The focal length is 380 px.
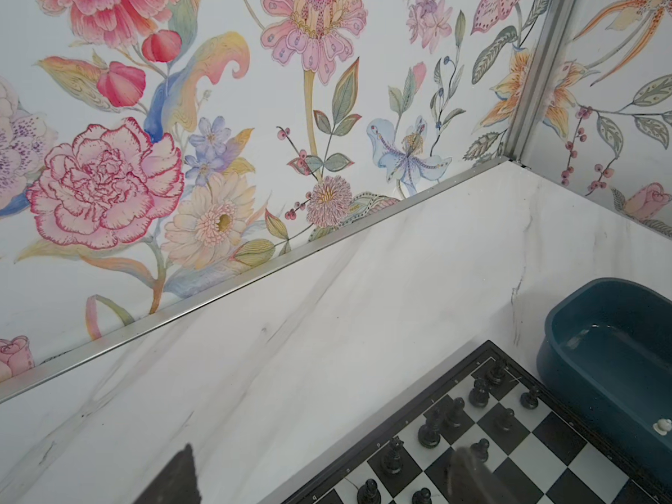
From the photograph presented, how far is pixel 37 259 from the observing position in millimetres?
392

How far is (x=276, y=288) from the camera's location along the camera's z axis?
1.699ft

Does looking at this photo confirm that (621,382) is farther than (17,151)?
Yes

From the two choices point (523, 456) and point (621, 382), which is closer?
point (523, 456)

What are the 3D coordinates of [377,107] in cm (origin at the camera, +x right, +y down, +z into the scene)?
(6.1, -20.6, 58.1)

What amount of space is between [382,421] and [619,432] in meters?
0.210

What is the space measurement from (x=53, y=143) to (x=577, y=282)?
64.5 centimetres

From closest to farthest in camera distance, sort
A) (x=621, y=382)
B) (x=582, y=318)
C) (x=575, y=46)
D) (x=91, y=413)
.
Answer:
(x=91, y=413) → (x=621, y=382) → (x=582, y=318) → (x=575, y=46)

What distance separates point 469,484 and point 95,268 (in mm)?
470

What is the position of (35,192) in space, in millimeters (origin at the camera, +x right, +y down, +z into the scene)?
(-297, -54, 364)

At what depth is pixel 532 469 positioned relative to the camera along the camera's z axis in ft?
1.104

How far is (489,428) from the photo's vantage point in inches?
14.30

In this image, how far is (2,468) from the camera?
13.51 inches

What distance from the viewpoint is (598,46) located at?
666 millimetres

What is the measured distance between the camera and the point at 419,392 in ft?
1.269

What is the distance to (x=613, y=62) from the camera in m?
0.656

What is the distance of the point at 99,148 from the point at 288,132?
0.738 ft

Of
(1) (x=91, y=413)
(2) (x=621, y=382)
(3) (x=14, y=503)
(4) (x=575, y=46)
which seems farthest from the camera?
(4) (x=575, y=46)

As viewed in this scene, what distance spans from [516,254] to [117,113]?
1.786ft

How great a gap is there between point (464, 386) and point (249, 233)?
1.111 feet

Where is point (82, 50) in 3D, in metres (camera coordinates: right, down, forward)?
(-0.229, -0.169, 0.335)

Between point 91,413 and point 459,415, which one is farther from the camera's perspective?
point 91,413

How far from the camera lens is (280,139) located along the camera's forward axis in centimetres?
50.6
